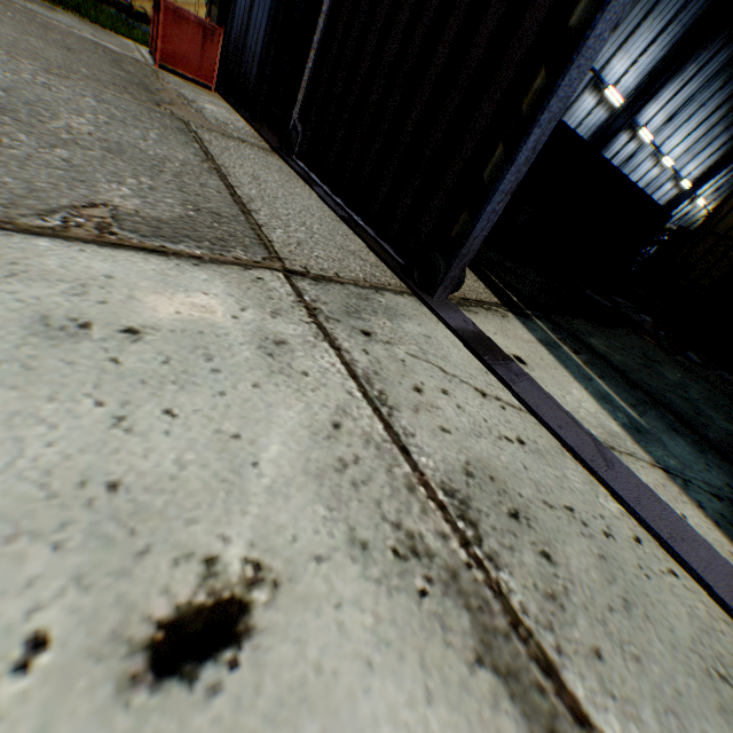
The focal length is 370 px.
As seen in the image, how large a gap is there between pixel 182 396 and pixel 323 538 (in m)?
0.88

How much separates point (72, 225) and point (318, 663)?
2.73m

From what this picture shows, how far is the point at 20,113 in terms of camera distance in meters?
3.22

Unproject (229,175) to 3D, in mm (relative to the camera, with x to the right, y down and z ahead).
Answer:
(-1635, -2278, 4379)

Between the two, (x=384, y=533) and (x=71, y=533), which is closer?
(x=71, y=533)

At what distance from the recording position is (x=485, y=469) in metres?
2.16

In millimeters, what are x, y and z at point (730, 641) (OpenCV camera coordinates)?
(1907, 1444, 1922)

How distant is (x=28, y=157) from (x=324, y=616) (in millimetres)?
3649

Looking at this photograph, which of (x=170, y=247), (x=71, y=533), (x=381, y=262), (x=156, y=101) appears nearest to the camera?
(x=71, y=533)

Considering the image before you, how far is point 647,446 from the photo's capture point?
11.3ft

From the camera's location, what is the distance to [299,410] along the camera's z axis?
1.89m

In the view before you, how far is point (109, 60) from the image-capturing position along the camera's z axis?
6559 millimetres

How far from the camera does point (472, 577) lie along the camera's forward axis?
61.5 inches

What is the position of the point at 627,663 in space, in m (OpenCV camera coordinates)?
(1.11, 1.26, 1.56)

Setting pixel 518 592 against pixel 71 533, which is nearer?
pixel 71 533

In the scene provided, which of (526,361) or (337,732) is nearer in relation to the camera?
(337,732)

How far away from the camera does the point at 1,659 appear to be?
2.82ft

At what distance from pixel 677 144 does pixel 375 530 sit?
97.4 ft

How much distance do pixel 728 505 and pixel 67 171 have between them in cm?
609

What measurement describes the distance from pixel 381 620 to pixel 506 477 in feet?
4.02

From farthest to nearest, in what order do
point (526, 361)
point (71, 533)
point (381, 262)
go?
point (381, 262), point (526, 361), point (71, 533)

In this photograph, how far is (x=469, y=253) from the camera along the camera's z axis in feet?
12.0

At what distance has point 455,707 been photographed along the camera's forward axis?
117cm
